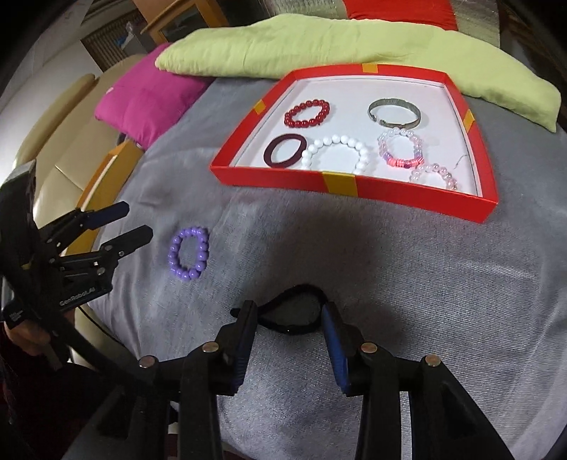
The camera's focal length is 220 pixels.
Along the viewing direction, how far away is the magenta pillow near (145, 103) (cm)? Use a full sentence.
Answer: Relative to the camera, the magenta pillow near (145, 103) sits at a depth of 36.5 cm.
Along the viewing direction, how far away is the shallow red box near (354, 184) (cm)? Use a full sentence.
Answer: Relative to the camera, the shallow red box near (354, 184) sits at a depth of 15.2 cm.
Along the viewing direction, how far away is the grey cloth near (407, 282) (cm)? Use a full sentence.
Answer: Relative to the camera, the grey cloth near (407, 282) sits at a depth of 12.9 cm.
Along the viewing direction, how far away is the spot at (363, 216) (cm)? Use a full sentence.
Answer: Relative to the camera, the spot at (363, 216) sits at a depth of 16.1 cm.
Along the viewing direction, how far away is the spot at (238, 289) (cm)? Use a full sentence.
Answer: Relative to the camera, the spot at (238, 289) sits at a depth of 17.0 cm.
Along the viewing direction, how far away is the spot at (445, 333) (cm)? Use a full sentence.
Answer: Relative to the camera, the spot at (445, 333) sits at a depth of 10.6 cm.
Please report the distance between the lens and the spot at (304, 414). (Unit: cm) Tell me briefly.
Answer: The spot at (304, 414) is at a depth of 11.5 cm.
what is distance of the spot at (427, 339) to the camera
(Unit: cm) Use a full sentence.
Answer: The photo places the spot at (427, 339) at a depth of 10.9 cm.
